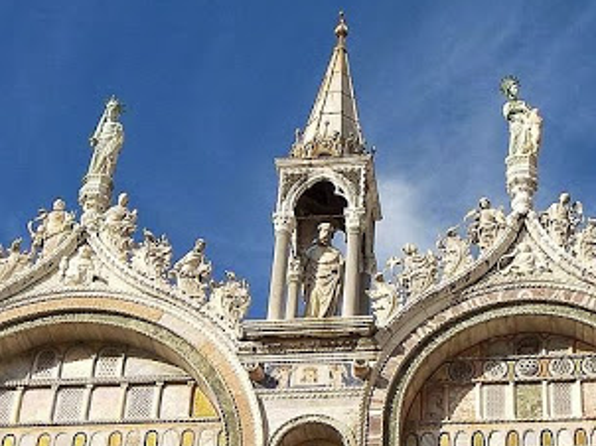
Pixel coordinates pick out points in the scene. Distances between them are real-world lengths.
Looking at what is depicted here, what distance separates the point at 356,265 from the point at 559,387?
3337 millimetres

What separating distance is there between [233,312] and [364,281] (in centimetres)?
202

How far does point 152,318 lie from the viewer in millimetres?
22715

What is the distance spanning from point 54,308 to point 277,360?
139 inches

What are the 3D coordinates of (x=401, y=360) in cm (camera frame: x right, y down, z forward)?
(140, 186, 2160)

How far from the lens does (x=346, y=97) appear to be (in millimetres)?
25099

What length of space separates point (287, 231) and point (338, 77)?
3380 millimetres

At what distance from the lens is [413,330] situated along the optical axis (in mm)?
21921

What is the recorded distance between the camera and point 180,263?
23.0m

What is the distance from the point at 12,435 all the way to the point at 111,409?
1.43m

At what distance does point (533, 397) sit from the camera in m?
21.6

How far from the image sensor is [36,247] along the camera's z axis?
23796 mm

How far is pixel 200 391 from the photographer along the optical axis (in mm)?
22396

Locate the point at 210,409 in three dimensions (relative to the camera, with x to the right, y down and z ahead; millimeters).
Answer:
(-1220, 2587, 22114)

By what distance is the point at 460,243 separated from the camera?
22550 millimetres

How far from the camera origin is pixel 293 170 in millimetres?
23782

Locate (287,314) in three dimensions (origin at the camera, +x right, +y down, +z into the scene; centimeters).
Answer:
(-15, 129, 2240)

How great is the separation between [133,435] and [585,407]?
6214 mm
